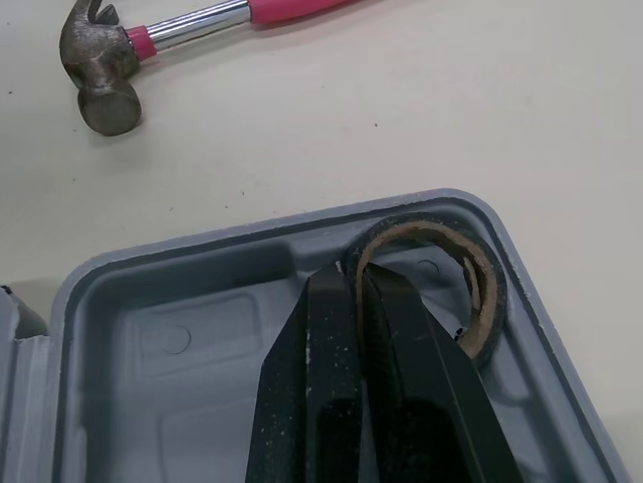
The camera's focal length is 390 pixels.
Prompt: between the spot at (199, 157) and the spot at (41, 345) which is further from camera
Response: the spot at (199, 157)

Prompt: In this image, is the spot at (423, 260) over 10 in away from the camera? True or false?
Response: false

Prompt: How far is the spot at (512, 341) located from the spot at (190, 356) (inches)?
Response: 3.3 in

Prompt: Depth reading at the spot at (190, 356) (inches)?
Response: 4.2 in

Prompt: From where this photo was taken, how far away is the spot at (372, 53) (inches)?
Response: 6.8 in

